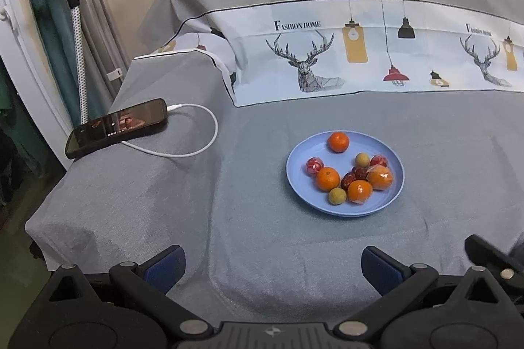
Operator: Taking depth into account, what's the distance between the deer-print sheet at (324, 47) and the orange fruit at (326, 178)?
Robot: About 45 cm
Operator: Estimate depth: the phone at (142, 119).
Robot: About 33 cm
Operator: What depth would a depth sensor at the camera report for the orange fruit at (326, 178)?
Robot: About 41 cm
